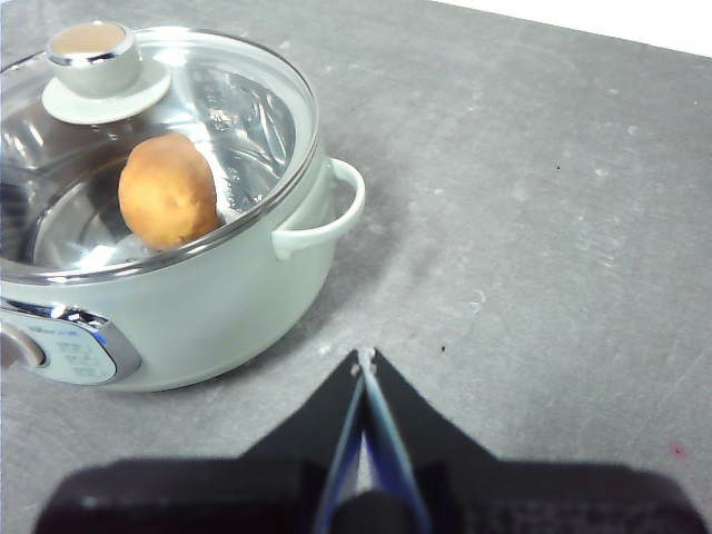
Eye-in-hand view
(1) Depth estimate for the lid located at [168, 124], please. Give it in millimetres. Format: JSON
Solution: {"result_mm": 387}
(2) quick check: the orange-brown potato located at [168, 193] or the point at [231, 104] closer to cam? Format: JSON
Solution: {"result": "orange-brown potato located at [168, 193]"}
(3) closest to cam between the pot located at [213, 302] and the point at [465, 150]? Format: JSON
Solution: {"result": "pot located at [213, 302]"}
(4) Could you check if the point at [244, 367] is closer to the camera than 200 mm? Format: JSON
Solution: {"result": false}
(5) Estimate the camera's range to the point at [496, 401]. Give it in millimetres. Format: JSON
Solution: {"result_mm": 339}
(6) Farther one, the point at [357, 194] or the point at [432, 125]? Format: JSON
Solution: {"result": "point at [432, 125]"}
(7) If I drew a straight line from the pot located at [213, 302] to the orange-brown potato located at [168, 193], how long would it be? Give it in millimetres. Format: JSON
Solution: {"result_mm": 93}
